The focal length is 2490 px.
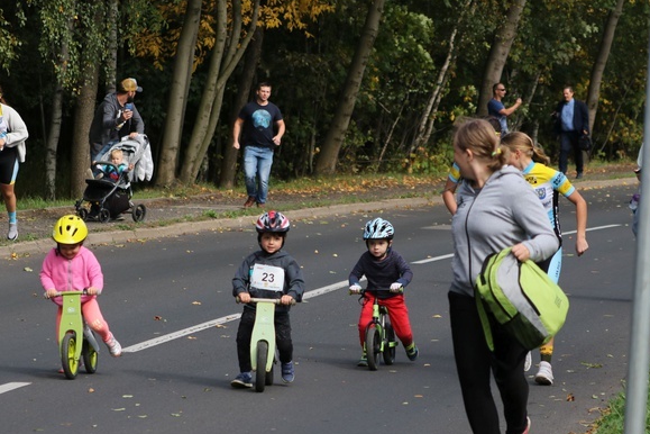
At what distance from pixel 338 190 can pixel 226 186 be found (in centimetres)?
523

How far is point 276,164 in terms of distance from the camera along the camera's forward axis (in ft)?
218

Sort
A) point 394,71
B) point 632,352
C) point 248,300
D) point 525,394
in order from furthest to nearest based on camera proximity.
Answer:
point 394,71, point 248,300, point 525,394, point 632,352

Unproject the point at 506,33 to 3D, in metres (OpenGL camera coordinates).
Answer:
(4.45, 4.49, -60.86)

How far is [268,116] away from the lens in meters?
39.9

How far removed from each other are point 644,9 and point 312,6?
26.5 m

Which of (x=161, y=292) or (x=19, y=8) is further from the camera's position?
(x=19, y=8)

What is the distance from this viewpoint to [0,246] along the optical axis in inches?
1154

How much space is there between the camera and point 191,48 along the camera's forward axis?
1889 inches

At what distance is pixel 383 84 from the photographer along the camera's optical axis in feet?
221

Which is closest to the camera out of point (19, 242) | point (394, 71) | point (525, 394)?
point (525, 394)

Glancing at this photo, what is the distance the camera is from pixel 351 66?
5739 centimetres

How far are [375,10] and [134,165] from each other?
2133 cm

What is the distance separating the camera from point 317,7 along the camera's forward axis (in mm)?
54811

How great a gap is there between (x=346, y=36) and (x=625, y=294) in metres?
38.4

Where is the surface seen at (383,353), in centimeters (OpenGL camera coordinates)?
(44, -103, -1869)

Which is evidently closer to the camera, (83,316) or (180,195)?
(83,316)

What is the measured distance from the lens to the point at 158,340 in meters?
20.1

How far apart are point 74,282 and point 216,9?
32864mm

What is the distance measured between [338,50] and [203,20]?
9.15m

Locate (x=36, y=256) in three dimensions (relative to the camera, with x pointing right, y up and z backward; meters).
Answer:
(-3.40, -0.47, -29.23)

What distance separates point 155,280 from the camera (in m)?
26.2

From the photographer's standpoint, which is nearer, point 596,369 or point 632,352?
point 632,352
